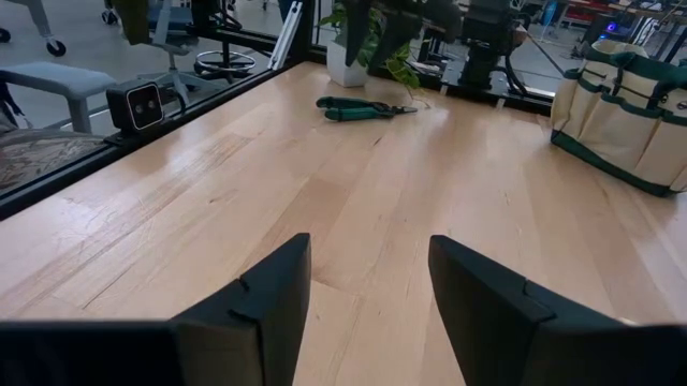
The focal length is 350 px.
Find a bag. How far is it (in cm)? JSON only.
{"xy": [618, 110], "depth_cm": 42.5}
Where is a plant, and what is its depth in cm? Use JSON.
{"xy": [404, 79], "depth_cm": 58.7}
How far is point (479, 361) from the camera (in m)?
0.076
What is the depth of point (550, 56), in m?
4.335
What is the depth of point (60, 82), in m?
0.682
